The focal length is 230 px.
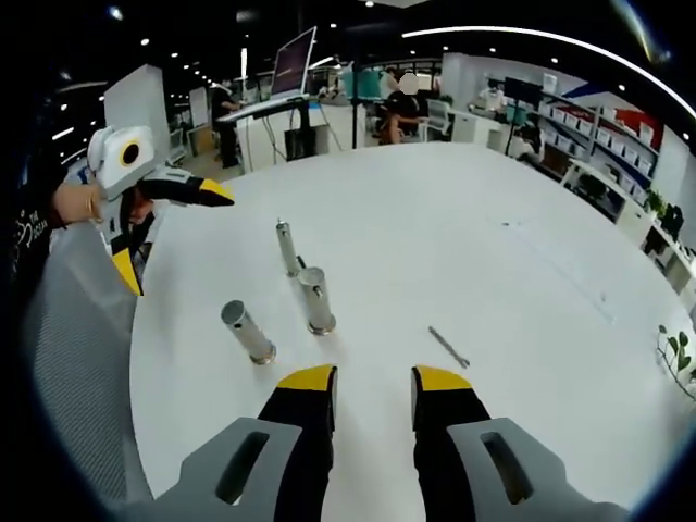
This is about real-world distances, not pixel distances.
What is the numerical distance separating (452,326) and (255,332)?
6.75 inches

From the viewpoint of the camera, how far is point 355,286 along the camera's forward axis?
0.781 feet

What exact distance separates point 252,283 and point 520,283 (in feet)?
1.05

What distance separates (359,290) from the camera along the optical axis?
23.4 centimetres

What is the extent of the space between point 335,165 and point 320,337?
1.438ft

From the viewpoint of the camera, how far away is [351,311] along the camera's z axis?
215 mm

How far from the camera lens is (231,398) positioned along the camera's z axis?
0.473ft

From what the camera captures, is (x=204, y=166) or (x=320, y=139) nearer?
(x=320, y=139)

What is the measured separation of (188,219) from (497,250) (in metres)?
0.54

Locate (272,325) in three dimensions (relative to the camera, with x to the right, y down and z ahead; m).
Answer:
(-0.085, 0.056, 0.200)

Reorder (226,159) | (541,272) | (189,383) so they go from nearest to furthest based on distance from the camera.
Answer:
1. (189,383)
2. (541,272)
3. (226,159)

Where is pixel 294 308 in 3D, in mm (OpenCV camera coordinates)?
(-67, 41, 216)

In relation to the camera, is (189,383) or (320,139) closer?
(189,383)

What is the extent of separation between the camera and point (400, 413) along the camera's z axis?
0.14 meters

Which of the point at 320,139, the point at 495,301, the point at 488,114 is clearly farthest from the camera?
the point at 488,114

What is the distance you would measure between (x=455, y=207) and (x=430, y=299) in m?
0.22

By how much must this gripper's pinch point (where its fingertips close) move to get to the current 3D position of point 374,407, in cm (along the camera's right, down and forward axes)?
(0.5, 4.4, 2.4)

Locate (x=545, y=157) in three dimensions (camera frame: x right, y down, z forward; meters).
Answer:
(3.826, -2.277, 3.280)

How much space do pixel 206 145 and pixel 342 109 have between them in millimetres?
3557

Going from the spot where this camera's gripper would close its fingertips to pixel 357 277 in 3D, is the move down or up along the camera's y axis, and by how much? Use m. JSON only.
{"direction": "up", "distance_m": 0.049}

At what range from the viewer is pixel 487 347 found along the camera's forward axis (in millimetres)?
183

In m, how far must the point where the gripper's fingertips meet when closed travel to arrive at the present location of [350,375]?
0.05

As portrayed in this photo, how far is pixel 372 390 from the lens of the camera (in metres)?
0.16

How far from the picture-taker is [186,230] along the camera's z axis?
32.4 cm

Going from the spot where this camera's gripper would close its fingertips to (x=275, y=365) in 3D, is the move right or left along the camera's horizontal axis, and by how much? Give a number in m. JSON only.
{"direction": "left", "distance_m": 0.077}

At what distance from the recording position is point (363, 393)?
0.16 meters

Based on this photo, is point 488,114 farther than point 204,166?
Yes
